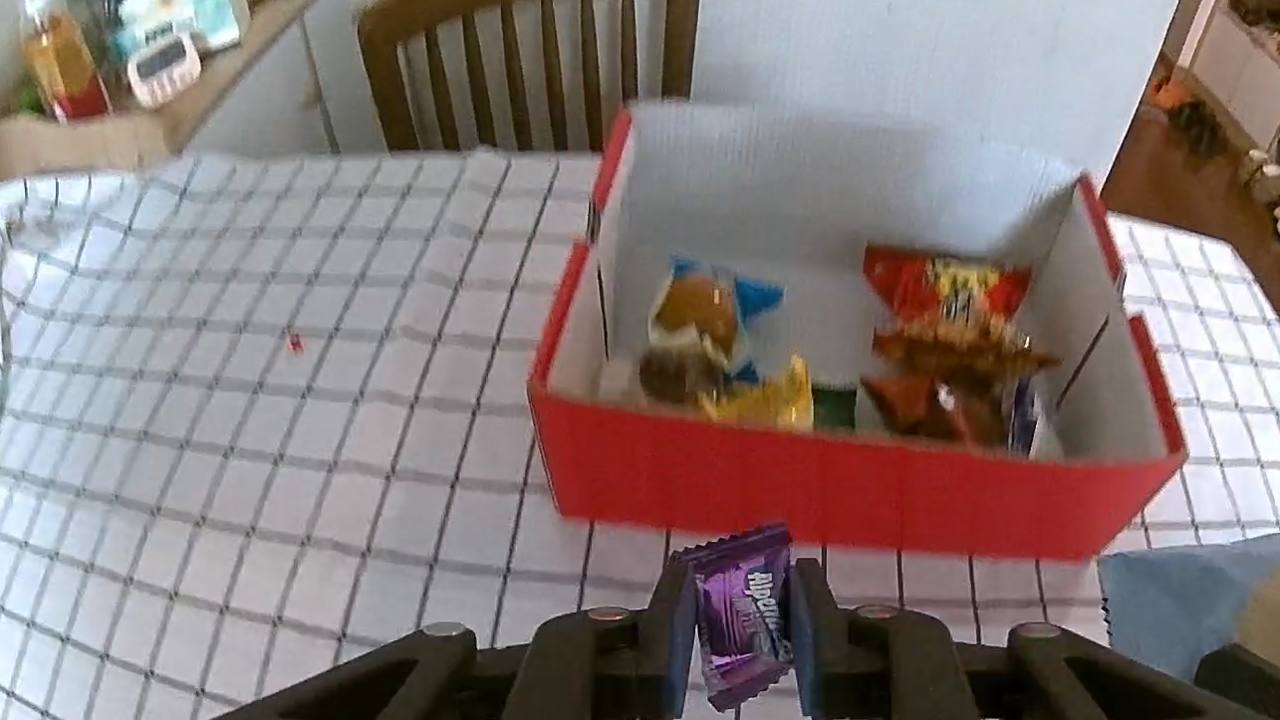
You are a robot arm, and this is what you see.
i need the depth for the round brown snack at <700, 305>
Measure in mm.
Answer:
Its depth is about 363 millimetres.
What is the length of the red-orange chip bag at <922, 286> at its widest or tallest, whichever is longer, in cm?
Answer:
Probably 9.6 centimetres.
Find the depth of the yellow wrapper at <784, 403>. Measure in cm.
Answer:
That's 33.4 centimetres.
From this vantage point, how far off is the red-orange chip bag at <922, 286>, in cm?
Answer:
Close to 41.3 centimetres.
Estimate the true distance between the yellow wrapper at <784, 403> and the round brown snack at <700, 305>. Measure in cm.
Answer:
Estimated: 6.9 centimetres.
